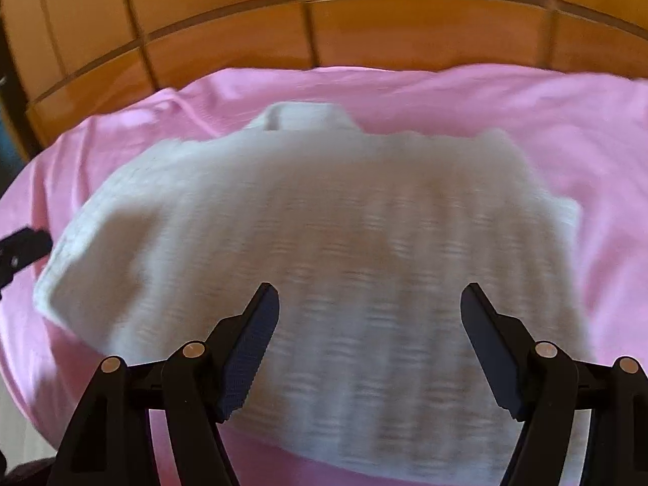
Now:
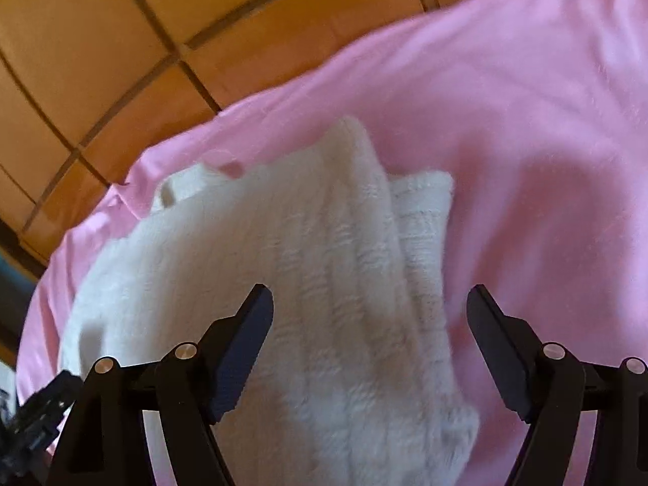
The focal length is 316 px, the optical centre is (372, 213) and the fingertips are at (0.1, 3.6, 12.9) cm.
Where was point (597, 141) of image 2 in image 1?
out of view
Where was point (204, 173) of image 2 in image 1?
[337, 115]
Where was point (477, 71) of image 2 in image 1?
[582, 137]
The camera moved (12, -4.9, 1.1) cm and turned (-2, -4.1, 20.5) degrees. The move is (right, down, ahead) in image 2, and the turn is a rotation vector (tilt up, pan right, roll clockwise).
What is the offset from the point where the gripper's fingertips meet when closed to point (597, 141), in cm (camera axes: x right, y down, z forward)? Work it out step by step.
Same point in image 1: out of view, so can't triangulate
Depth ≈ 19.1 cm
Right of the camera ≈ 17.2 cm
Down from the camera ≈ -5.5 cm
Offset = (right, down, depth) − fingertips = (17.2, -5.5, 19.1) − (0.1, 3.6, 12.9) = (17.1, -9.1, 6.2) cm
Between the fingers? no
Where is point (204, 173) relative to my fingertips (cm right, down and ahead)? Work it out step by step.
Same point in image 1: (337, 115)
Lens distortion: too large to triangulate
Depth ≈ 28.6 cm
Right of the camera ≈ -17.0 cm
Down from the camera ≈ -4.1 cm
Offset = (right, down, depth) − fingertips = (-17.0, -4.1, 28.6) − (0.1, 3.6, 12.9) = (-17.1, -7.7, 15.7) cm
Between the fingers? no
